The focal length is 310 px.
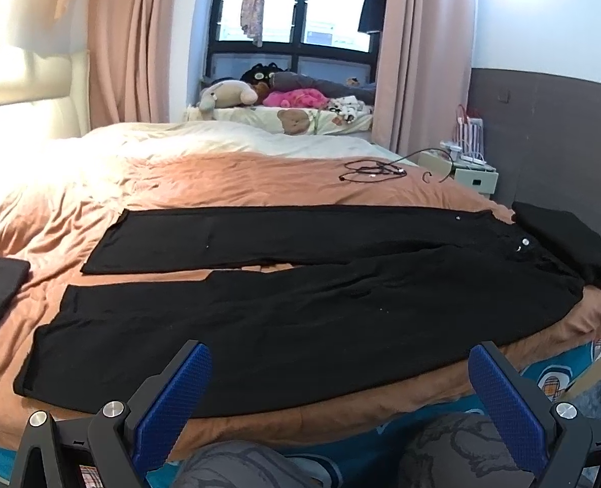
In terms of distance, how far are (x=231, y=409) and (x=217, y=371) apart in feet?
0.17

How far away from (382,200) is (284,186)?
0.27 m

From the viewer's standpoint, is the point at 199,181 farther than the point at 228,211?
Yes

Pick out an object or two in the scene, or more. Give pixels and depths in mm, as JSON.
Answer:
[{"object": "brown blanket", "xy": [213, 184], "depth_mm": 889}, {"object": "black pants", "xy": [294, 300], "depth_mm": 425}]

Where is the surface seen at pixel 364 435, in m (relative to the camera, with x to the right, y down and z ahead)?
(0.082, 0.265, 0.370)

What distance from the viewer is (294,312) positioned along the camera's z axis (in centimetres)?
40.3

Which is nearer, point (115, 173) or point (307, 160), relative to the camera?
point (115, 173)

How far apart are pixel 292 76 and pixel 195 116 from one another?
70.9 cm

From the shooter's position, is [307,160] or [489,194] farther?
[489,194]

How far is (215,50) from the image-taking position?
2.18 m

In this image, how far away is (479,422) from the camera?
0.27m

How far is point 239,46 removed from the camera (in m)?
2.21

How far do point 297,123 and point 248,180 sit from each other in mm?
1043

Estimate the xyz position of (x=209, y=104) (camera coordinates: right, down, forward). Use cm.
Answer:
(-54.1, -80.0, 164.1)

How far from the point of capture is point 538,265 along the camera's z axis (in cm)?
50.3

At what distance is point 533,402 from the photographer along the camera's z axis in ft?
0.20

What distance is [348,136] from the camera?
1889 mm

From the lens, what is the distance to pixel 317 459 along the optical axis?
355 millimetres
